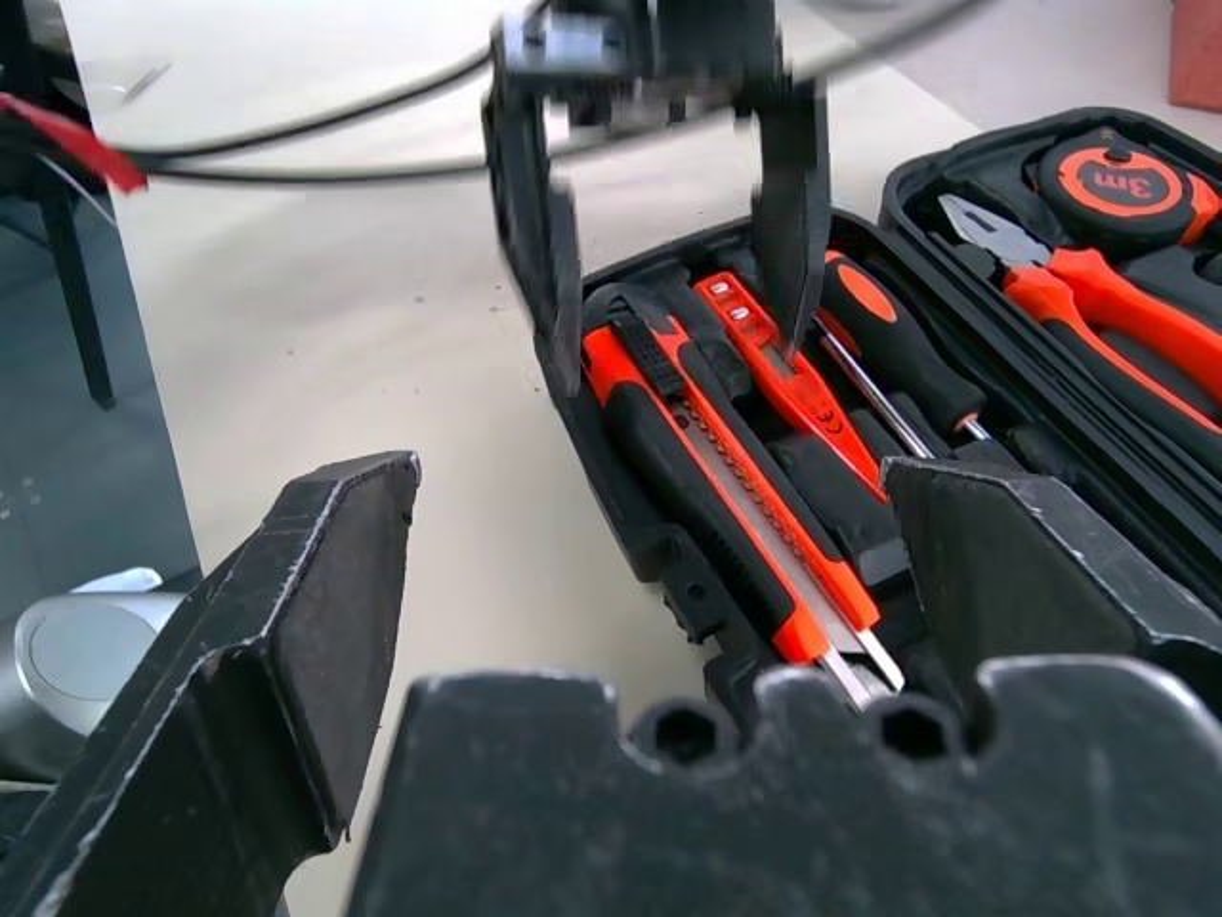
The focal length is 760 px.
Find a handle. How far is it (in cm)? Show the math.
Position in the image: (892, 344)
Edges: (867, 365), (916, 321)
Apparent size = √((916 − 867)² + (365 − 321)²) = 66 px
Actual size ≈ 2.2 cm
Distance = focal length × actual size / apparent size = 760 × 2.2 / 66 = 25.3 cm
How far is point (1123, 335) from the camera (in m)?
0.261
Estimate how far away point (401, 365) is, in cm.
28.5
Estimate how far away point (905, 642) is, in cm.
20.9
